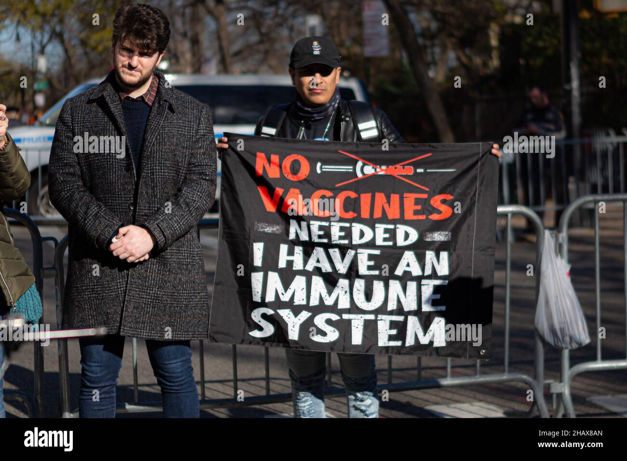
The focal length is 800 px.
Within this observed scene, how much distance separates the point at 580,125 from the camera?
11906 mm

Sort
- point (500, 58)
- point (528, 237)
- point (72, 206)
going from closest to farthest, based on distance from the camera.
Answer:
point (72, 206) → point (528, 237) → point (500, 58)

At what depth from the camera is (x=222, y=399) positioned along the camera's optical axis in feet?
15.2

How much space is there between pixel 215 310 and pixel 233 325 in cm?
12

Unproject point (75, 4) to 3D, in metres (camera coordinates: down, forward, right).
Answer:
(-6.51, 23.06, -6.85)

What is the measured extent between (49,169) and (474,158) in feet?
7.03

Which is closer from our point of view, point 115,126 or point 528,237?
point 115,126

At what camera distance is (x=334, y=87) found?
4.03 meters

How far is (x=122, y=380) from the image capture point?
5613 millimetres

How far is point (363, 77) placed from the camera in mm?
29859

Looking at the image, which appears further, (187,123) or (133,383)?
(133,383)

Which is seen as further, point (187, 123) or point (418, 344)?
point (418, 344)

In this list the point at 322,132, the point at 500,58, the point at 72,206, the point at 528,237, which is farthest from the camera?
the point at 500,58

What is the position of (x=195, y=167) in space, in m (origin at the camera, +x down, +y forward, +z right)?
(-0.28, 3.59, -0.53)

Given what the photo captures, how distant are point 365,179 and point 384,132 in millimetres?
259

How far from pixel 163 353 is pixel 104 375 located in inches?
10.6

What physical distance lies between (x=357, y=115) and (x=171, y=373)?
158 centimetres

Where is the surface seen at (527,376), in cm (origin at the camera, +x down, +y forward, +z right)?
(87, 476, 127)

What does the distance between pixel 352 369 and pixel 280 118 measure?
1342mm

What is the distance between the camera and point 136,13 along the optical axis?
11.1 ft

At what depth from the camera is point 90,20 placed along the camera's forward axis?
2350 centimetres

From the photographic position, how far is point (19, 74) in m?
30.5

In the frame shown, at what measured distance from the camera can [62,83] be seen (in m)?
36.3
